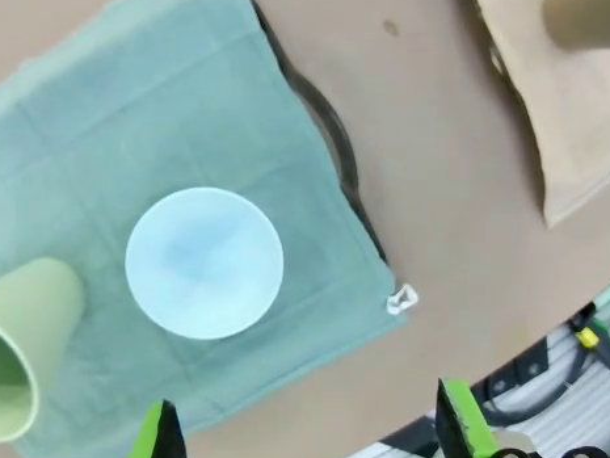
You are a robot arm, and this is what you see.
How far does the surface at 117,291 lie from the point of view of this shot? 14.9 inches
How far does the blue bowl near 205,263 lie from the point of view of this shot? 13.2 inches
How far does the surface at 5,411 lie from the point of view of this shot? 9.8 inches
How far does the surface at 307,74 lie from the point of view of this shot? 14.8 inches
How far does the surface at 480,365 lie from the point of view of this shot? 18.4 inches
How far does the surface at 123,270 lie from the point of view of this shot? 14.7 inches
